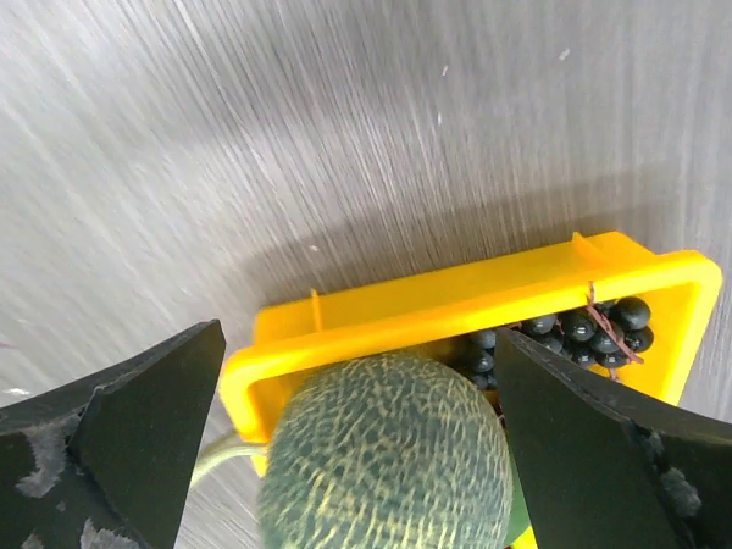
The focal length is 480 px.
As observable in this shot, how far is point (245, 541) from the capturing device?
15.87 inches

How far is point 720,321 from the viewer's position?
0.348 m

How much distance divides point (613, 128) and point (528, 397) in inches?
7.44

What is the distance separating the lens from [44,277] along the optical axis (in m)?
0.238

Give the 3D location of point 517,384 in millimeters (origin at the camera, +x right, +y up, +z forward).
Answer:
(40, -29, 125)

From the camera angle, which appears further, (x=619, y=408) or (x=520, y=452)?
(x=520, y=452)

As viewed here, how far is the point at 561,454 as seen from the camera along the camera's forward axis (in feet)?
0.321

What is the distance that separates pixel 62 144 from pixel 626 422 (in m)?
0.231

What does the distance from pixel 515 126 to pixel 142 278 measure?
20.6 cm

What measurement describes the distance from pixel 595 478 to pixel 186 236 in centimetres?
21.0

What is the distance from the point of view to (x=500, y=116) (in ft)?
0.762

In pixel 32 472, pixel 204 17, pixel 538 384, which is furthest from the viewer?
pixel 204 17

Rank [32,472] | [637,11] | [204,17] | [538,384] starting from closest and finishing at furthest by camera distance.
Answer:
[32,472] < [538,384] < [204,17] < [637,11]

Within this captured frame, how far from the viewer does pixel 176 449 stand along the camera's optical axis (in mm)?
114

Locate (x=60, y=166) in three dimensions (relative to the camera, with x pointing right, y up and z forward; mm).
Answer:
(-135, 48, 210)

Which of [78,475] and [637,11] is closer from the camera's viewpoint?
[78,475]

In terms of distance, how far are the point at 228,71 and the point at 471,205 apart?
13.7cm

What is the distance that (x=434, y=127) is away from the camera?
230 millimetres

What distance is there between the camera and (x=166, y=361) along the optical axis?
4.28 inches

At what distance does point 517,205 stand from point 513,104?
0.056m

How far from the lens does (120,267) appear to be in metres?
0.242

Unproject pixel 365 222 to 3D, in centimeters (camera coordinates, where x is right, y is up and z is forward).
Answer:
(0.0, 2.7, 25.2)
